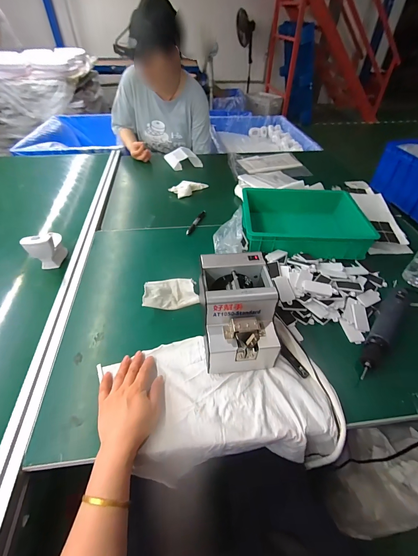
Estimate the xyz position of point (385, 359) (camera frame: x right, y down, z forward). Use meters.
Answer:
(0.329, 0.152, 0.492)

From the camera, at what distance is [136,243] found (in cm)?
89.0

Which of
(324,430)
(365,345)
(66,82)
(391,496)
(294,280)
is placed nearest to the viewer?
(324,430)

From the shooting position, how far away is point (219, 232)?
748 millimetres

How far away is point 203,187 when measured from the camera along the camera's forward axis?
99.1cm

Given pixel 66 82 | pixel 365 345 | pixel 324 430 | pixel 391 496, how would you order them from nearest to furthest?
pixel 324 430, pixel 365 345, pixel 391 496, pixel 66 82

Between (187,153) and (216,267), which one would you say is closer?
(216,267)

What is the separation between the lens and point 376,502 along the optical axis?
69.3 cm

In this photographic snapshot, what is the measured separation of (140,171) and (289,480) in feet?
3.907

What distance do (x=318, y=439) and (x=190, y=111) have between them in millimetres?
1276

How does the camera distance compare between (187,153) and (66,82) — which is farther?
(66,82)

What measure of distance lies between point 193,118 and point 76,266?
2.929 feet

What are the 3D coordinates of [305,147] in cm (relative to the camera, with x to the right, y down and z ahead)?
(52.0, -70.4, 142.6)

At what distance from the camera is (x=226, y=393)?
1.528 ft

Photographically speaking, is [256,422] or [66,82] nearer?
[256,422]

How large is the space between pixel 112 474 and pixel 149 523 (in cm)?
26.1

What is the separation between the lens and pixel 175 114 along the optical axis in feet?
3.880

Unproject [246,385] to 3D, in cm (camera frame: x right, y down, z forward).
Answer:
(6.7, 19.3, 47.5)

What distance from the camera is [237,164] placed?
1.145 m

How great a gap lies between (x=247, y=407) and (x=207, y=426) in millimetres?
75

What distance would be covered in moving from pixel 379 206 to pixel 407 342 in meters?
0.526

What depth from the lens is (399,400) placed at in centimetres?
46.5

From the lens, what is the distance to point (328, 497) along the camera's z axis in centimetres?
81.5
